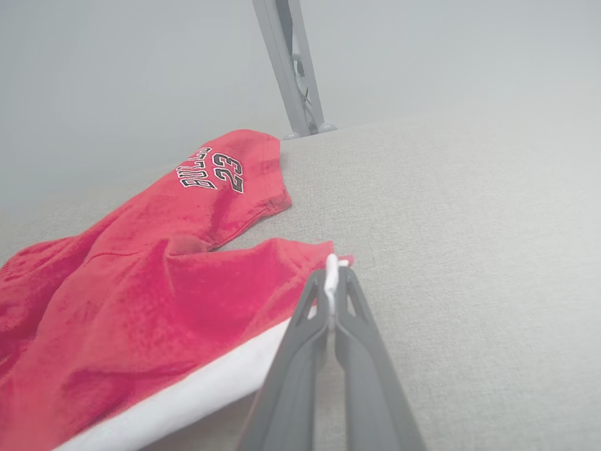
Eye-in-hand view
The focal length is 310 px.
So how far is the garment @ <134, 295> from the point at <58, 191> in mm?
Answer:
775 mm
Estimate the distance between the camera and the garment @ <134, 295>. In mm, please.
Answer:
169 mm
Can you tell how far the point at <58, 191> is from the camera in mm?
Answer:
769 mm
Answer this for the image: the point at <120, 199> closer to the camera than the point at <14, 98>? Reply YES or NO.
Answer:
YES
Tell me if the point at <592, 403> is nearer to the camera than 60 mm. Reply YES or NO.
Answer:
NO
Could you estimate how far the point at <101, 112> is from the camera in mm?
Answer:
647 mm
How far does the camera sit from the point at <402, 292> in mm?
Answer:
178 mm
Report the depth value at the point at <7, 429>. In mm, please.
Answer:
158 mm
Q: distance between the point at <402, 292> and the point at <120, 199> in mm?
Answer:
323 mm
